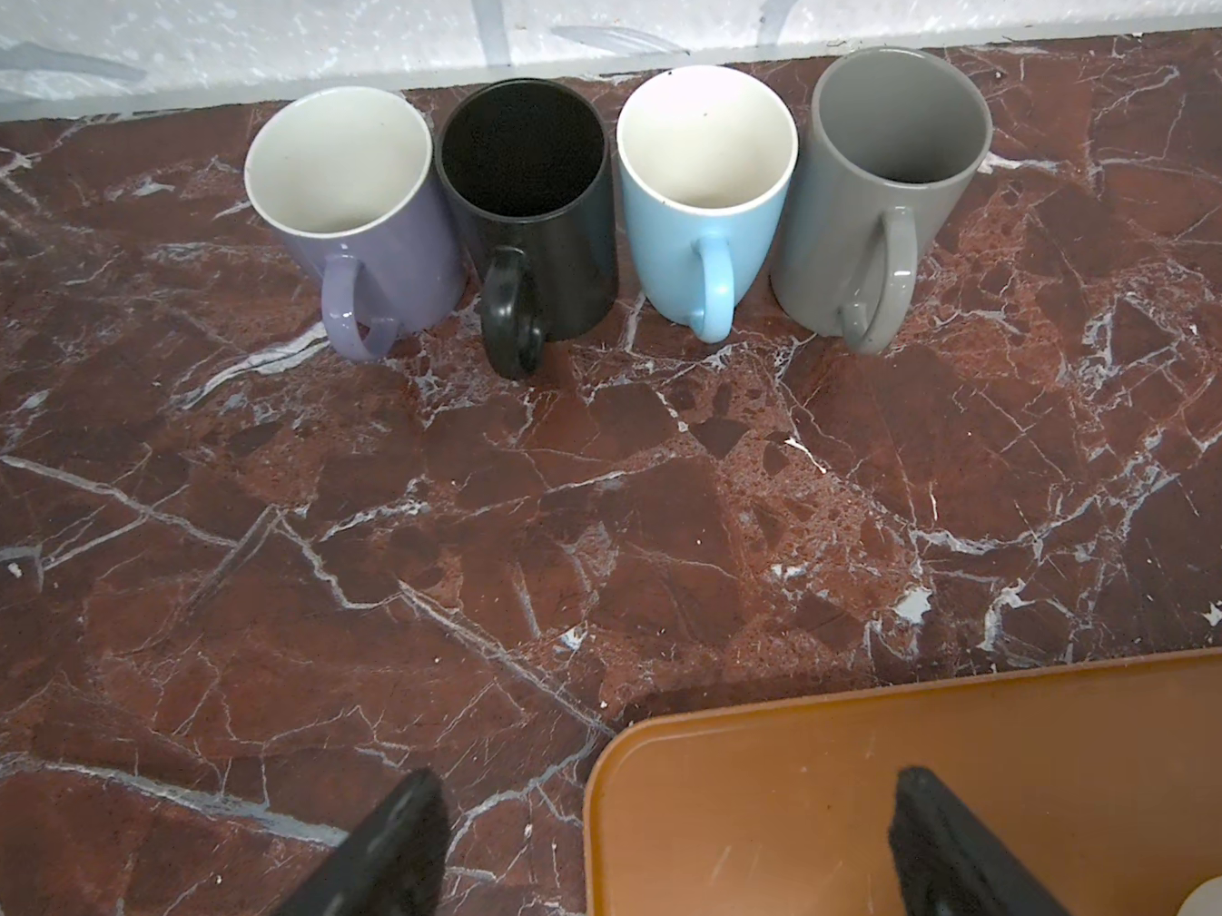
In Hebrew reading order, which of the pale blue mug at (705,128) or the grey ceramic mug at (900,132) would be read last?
the pale blue mug

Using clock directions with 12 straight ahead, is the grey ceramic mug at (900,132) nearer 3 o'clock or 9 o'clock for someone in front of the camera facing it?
9 o'clock

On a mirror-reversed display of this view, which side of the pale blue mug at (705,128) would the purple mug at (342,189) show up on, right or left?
right

